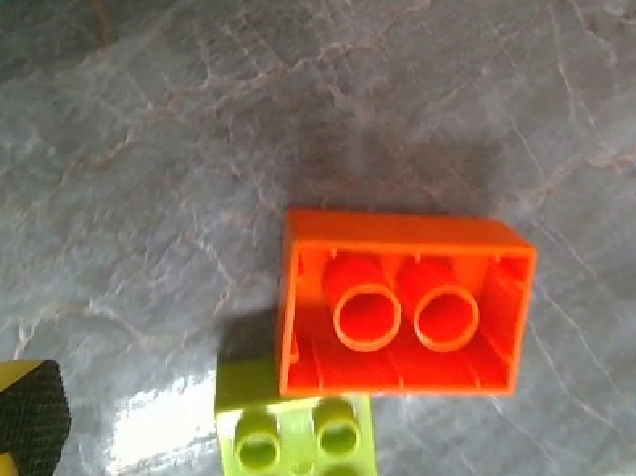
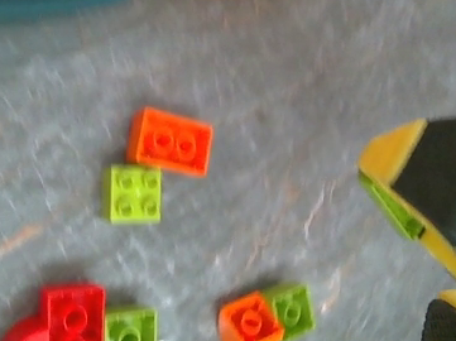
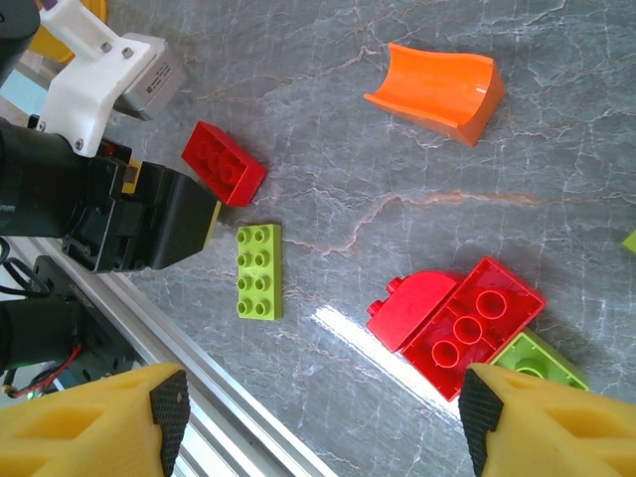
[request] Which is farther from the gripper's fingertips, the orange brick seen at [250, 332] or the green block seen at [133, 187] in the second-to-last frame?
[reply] The orange brick.
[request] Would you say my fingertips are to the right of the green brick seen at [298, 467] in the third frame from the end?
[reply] Yes.
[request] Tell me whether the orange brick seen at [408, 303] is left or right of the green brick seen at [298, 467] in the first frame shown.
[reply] Right.
